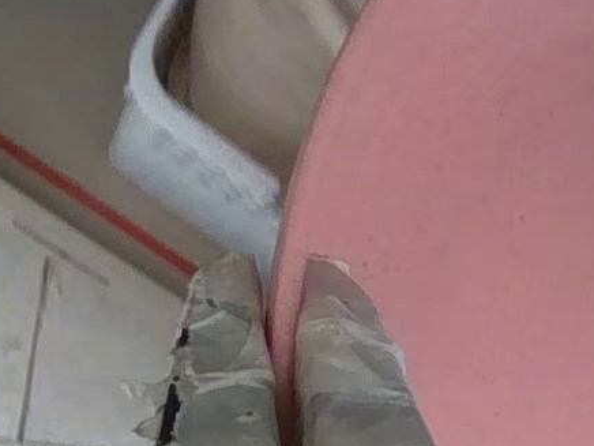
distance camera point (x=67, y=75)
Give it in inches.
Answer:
It's 22.9 in away.
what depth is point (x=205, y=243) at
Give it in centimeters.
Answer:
I'd say 59.1 cm.
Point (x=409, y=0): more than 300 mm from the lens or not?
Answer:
no
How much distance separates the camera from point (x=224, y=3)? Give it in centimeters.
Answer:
36.9 cm or so.
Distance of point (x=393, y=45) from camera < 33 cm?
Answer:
yes
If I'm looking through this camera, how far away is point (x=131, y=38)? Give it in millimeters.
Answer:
It's 599 mm away.
